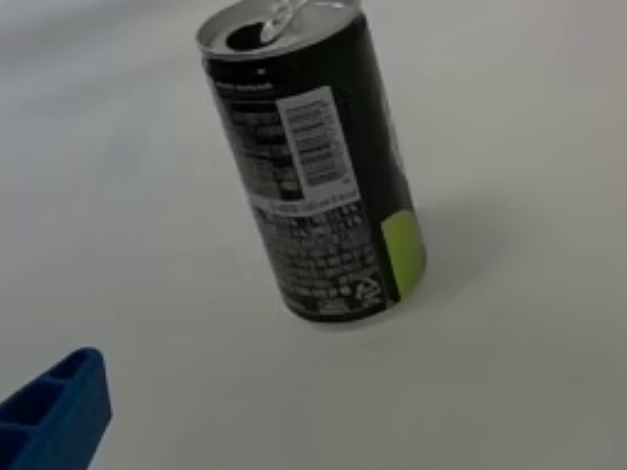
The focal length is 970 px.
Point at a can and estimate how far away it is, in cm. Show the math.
Position in the image: (298, 94)
Edges: (241, 179), (391, 129)
Size in the image = √((391 - 241)² + (179 - 129)²) = 158 px
Physical size ≈ 4.9 cm
Distance = focal length · physical size / size in the image = 970 · 4.9 / 158 = 30.1 cm
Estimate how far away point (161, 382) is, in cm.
31.4
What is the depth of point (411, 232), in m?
0.327
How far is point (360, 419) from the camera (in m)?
0.283
